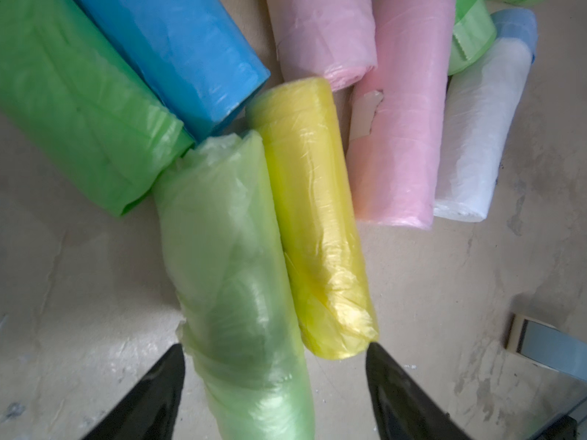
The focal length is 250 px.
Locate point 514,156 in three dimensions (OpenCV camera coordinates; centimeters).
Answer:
(22.7, -6.2, 26.9)

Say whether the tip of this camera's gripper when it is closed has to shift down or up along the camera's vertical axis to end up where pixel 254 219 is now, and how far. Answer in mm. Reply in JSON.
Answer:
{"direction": "up", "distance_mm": 48}

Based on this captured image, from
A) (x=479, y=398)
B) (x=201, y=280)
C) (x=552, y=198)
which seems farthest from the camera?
(x=552, y=198)

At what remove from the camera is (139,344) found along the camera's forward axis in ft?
0.394

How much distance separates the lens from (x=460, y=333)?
24.6 centimetres

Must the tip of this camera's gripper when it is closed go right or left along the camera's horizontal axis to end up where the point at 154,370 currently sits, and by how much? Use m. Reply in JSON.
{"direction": "left", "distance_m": 0.038}

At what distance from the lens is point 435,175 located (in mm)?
143

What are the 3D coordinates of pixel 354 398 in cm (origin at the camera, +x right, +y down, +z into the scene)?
(4.5, 12.4, 19.1)

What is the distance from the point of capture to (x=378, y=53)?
0.452 feet

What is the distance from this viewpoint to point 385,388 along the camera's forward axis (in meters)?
0.083

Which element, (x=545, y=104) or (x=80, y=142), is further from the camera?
(x=545, y=104)

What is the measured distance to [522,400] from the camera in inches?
12.23

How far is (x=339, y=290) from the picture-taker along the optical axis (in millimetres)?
123

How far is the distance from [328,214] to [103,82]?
0.096m

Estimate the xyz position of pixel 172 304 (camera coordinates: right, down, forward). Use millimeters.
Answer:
(-64, 41, 126)

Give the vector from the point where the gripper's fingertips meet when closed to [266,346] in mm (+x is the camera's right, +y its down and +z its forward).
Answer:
(-4, -1, 1)

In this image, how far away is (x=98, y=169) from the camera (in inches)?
2.97

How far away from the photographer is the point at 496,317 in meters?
0.273

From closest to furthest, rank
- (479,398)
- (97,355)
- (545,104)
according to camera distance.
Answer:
(97,355) < (479,398) < (545,104)

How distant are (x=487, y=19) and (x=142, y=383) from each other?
0.259 meters

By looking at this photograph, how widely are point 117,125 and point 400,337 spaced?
229 millimetres

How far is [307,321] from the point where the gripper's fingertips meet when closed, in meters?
0.034

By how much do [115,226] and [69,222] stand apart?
0.018 meters

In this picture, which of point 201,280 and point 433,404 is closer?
point 433,404

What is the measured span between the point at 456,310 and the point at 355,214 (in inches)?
6.70

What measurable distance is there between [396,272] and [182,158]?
0.178 metres

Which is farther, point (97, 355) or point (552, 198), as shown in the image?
point (552, 198)
